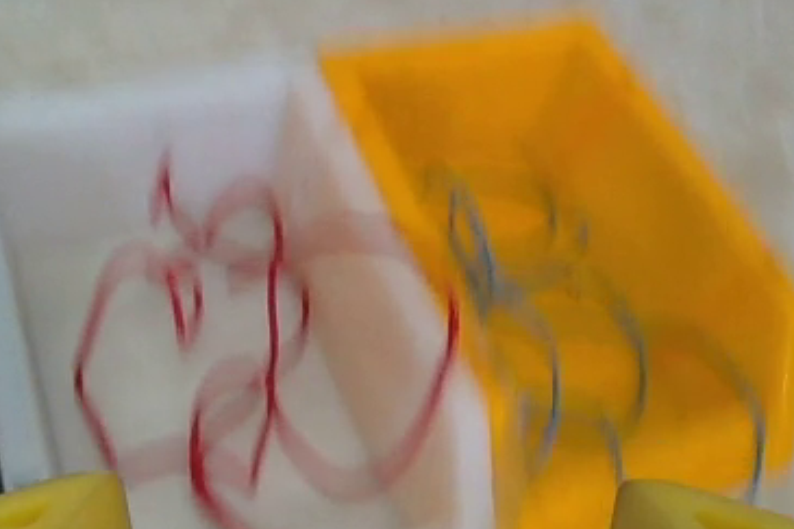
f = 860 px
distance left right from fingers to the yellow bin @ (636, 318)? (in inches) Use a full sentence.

Measured left/right from the fingertips, the yellow bin @ (636, 318) sits 4.2 in right.

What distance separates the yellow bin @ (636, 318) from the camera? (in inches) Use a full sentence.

The distance from the camera to the yellow bin @ (636, 318) is 13.4 in.

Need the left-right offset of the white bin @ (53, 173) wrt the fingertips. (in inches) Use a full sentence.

Taken left-right from the claw, the white bin @ (53, 173) is located 4.1 in left.

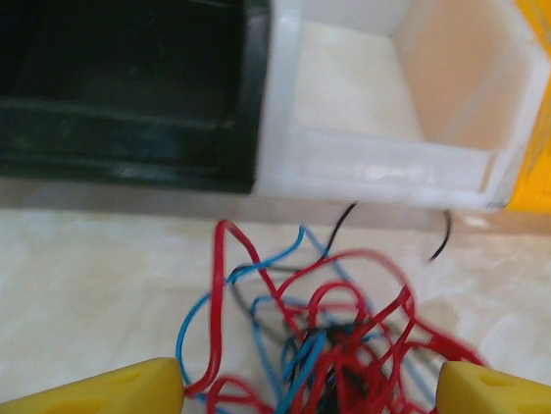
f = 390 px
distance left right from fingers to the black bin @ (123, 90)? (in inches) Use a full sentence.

Measured left/right from the fingertips, the black bin @ (123, 90) sits 3.8 in left.

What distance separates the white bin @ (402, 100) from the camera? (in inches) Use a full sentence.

The distance from the camera to the white bin @ (402, 100) is 9.9 in.

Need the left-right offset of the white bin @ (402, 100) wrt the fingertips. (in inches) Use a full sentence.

Taken left-right from the claw, the white bin @ (402, 100) is located 2.4 in right.

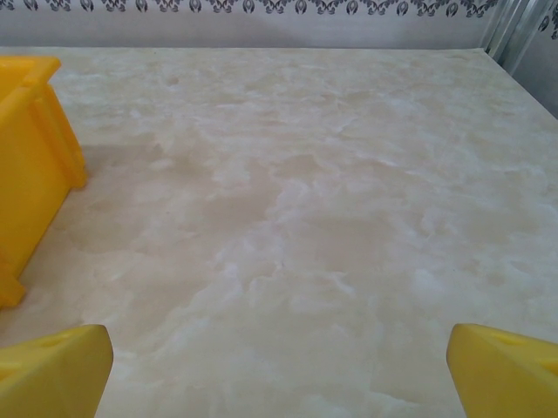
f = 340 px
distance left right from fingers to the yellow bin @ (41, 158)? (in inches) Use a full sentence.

Measured left/right from the fingertips, the yellow bin @ (41, 158) sits 5.5 in left.

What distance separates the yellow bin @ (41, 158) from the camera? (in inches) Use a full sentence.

The distance from the camera to the yellow bin @ (41, 158) is 7.8 in.

